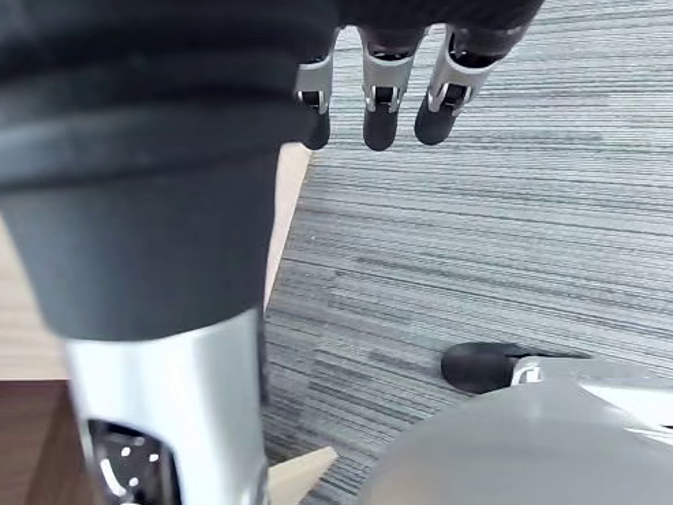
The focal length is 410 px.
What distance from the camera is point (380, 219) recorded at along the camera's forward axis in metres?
0.692

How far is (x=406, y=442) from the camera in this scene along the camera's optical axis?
5.88 inches

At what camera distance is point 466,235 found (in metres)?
0.628

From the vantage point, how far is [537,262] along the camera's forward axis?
580 millimetres

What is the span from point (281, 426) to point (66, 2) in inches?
27.63

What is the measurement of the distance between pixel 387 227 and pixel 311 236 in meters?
0.139

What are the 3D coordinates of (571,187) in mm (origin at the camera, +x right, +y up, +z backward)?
(327, 91, -587)

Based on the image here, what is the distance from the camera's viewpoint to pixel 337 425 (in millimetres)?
631

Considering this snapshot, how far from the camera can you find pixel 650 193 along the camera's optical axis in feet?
1.798

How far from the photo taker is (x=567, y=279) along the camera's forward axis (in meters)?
0.561

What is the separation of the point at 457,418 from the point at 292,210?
63.3cm

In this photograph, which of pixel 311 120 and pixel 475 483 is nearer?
pixel 311 120

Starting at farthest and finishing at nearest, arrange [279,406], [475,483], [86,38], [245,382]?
[279,406] > [475,483] > [245,382] > [86,38]

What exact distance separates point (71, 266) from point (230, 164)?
0.022 meters

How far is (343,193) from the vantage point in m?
0.734

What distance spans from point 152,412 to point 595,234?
2.058 feet

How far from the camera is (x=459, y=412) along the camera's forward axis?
0.531 ft

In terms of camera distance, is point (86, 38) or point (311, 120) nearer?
point (86, 38)

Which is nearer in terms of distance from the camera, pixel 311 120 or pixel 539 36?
pixel 311 120

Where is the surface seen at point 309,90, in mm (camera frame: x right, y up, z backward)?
(-10, 60, -150)

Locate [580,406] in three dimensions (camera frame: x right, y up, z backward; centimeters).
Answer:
(9.8, -6.2, -17.1)

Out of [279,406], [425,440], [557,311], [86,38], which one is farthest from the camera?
[279,406]

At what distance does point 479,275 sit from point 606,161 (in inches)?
9.00
